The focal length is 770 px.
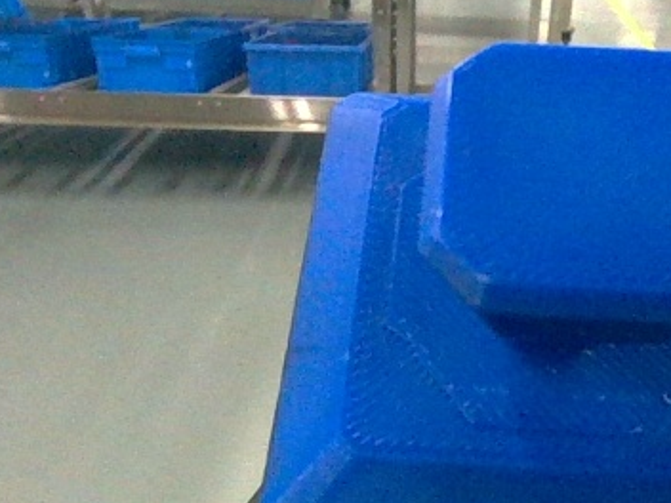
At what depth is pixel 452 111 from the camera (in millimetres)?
64

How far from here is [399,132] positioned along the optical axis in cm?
8.2

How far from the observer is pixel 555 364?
0.063 meters

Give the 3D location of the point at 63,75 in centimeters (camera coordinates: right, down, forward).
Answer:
(-80.4, -52.8, 248.2)

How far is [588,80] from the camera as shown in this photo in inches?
2.61

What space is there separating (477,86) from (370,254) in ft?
0.058

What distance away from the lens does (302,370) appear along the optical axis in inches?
2.65

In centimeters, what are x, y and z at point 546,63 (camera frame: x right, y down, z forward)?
(1.9, -1.7, 6.7)

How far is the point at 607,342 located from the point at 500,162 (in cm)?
1.7

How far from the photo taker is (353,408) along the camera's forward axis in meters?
0.063

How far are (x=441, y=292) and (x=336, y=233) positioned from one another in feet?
0.041

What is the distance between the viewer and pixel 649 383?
0.201 feet

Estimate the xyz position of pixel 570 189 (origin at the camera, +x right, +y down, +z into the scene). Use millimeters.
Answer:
(19, -5, 60)

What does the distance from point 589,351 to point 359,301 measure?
0.020 meters

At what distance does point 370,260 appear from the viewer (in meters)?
0.071

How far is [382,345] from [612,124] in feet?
0.089

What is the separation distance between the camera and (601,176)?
61 mm
